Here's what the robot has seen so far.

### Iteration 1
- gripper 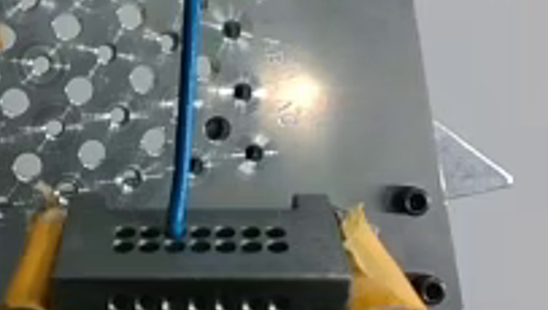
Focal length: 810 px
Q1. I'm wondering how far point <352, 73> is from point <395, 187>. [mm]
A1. 40

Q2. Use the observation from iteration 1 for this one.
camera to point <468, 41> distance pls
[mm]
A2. 295

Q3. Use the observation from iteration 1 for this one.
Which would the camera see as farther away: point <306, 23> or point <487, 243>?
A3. point <487, 243>


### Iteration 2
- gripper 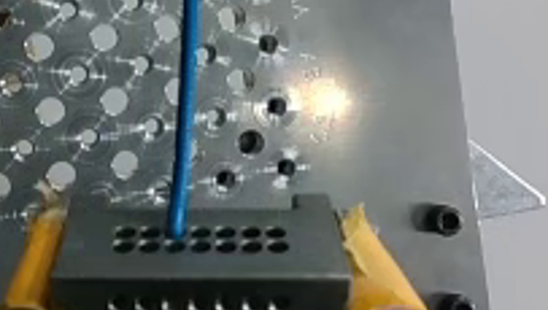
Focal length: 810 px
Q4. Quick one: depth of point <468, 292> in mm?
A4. 280

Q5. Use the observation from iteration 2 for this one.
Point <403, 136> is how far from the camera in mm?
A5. 270

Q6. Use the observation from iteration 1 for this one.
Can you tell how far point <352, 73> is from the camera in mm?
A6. 266

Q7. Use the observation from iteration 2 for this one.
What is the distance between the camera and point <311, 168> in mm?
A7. 263

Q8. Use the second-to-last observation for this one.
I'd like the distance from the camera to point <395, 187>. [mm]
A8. 274

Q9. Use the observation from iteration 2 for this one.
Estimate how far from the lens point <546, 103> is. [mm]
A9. 301

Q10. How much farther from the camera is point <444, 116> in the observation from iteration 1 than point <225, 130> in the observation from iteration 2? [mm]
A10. 41

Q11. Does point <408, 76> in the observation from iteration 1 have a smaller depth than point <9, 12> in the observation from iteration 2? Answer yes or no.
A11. No.

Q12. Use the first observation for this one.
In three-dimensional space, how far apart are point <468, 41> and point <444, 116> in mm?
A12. 28

